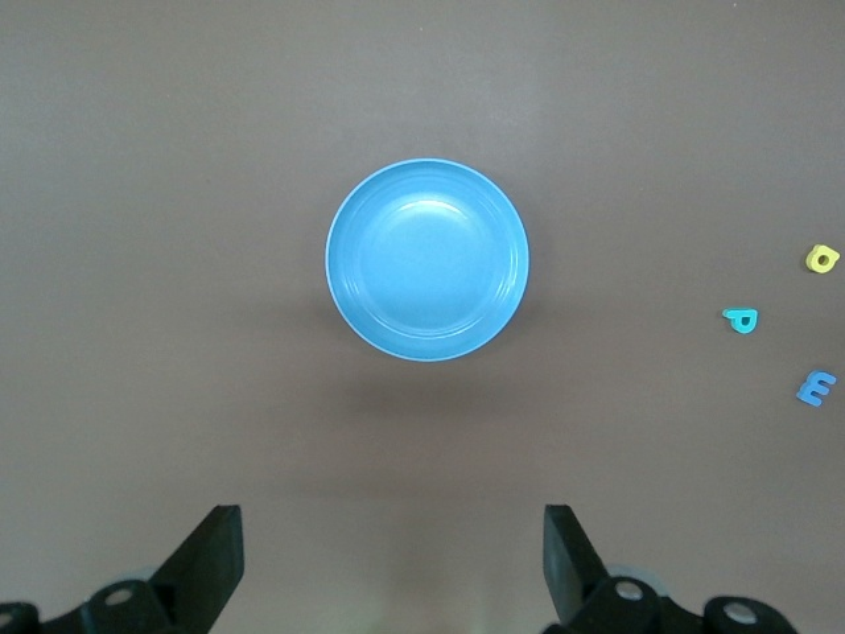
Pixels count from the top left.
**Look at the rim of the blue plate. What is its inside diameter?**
18.6 cm

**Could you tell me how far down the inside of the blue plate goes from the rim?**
1.9 cm

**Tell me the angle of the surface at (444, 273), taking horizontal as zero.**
2 deg

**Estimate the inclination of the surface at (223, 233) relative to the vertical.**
90 deg

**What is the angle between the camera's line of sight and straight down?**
13 deg

